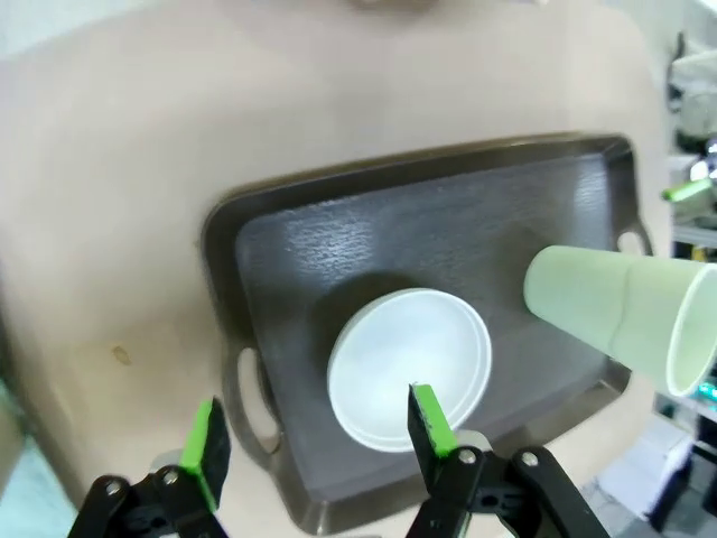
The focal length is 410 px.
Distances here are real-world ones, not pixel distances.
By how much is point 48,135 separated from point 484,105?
1.074ft

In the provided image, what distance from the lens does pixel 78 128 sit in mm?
219

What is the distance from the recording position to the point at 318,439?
0.305 m

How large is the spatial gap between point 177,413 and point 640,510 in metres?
2.379

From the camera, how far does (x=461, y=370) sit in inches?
11.12

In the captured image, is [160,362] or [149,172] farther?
[160,362]

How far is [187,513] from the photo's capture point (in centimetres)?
8.1

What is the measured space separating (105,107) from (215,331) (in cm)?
17.4

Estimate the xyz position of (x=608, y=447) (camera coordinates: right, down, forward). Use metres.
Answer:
(0.354, 0.233, 0.444)

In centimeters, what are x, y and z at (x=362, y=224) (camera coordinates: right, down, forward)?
(0.9, -3.7, 28.2)

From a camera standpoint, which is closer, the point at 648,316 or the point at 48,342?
the point at 648,316

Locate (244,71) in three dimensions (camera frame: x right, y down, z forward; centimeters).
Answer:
(-7.1, -13.8, 24.4)

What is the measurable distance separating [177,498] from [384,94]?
273 mm

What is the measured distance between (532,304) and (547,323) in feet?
0.148

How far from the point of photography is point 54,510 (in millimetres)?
246

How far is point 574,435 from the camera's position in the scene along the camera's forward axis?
0.409 meters

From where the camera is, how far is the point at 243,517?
308 mm

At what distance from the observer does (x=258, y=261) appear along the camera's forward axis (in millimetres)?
267

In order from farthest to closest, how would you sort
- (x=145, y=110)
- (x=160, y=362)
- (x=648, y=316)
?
1. (x=160, y=362)
2. (x=145, y=110)
3. (x=648, y=316)

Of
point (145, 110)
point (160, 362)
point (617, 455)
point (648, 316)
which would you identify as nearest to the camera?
point (648, 316)

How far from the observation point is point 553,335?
1.158ft

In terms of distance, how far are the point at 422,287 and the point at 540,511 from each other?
0.227 m
